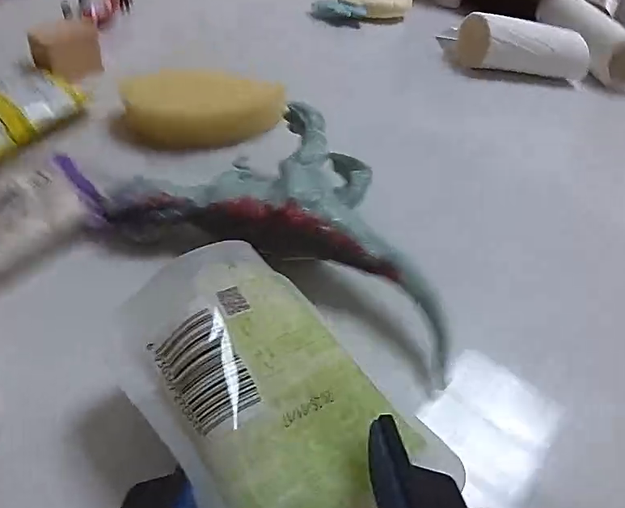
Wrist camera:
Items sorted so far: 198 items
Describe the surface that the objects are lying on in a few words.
A smooth, shiny white surface
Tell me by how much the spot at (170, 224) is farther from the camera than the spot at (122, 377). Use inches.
2.8
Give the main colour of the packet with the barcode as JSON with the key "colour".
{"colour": "light green"}
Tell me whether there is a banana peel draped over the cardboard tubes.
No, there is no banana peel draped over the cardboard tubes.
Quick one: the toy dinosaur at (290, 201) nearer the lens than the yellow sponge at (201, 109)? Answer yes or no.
yes
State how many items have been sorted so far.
198 items
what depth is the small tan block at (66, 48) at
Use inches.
9.9
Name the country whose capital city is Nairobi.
Nairobi is the capital city of Kenya.
